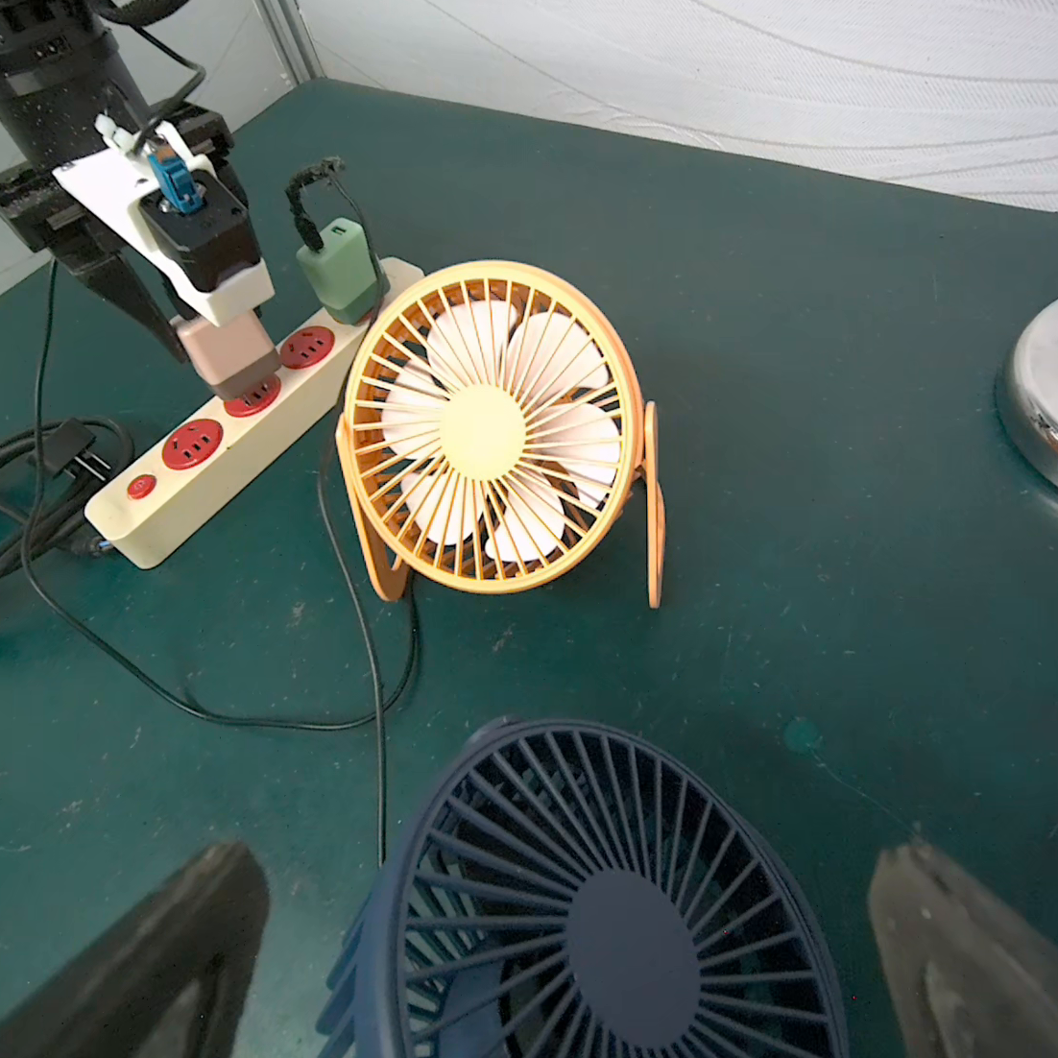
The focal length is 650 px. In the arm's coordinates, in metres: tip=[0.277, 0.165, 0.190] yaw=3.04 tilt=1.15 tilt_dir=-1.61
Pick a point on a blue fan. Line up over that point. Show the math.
Blue fan: pixel (582, 947)
Where the gripper would land: (598, 961)
Offset right in the image ≈ -0.004 m
Offset up in the image ≈ 0.003 m
Image right, in the arm's axes = (cos(yaw), sin(yaw)) = (cos(3.04), sin(3.04)) = (-0.995, 0.101)
Image up, in the arm's axes = (-sin(yaw), cos(yaw)) = (-0.101, -0.995)
Move = offset right * image right + offset up * image up = -0.004 * (-0.995, 0.101) + 0.003 * (-0.101, -0.995) = (0.004, -0.003) m
Goal = tip + move = (0.277, 0.165) + (0.004, -0.003) = (0.281, 0.162) m
Length of the move = sqrt(0.004^2 + (-0.003)^2) = 0.005 m
Lined up to begin with (within 0.02 m)? 0.005 < 0.02, so yes
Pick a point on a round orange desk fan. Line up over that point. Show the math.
Round orange desk fan: pixel (499, 422)
Where the gripper would land: (598, 961)
Offset right in the image ≈ -0.036 m
Offset up in the image ≈ 0.189 m
Image right, in the arm's axes = (cos(yaw), sin(yaw)) = (cos(3.04), sin(3.04)) = (-0.995, 0.101)
Image up, in the arm's axes = (-sin(yaw), cos(yaw)) = (-0.101, -0.995)
Move = offset right * image right + offset up * image up = -0.036 * (-0.995, 0.101) + 0.189 * (-0.101, -0.995) = (0.017, -0.192) m
Goal = tip + move = (0.277, 0.165) + (0.017, -0.192) = (0.294, -0.027) m
Length of the move = sqrt(0.017^2 + (-0.192)^2) = 0.193 m
Lined up to begin with (within 0.02 m)? 0.193 >= 0.02, so no
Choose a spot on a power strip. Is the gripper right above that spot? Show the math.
Power strip: pixel (185, 478)
Where the gripper would land: (598, 961)
Offset right in the image ≈ -0.240 m
Offset up in the image ≈ 0.234 m
Image right, in the arm's axes = (cos(yaw), sin(yaw)) = (cos(3.04), sin(3.04)) = (-0.995, 0.101)
Image up, in the arm's axes = (-sin(yaw), cos(yaw)) = (-0.101, -0.995)
Move = offset right * image right + offset up * image up = -0.240 * (-0.995, 0.101) + 0.234 * (-0.101, -0.995) = (0.215, -0.257) m
Goal = tip + move = (0.277, 0.165) + (0.215, -0.257) = (0.492, -0.092) m
Length of the move = sqrt(0.215^2 + (-0.257)^2) = 0.335 m
Lined up (within 0.02 m)? 0.335 >= 0.02, so no
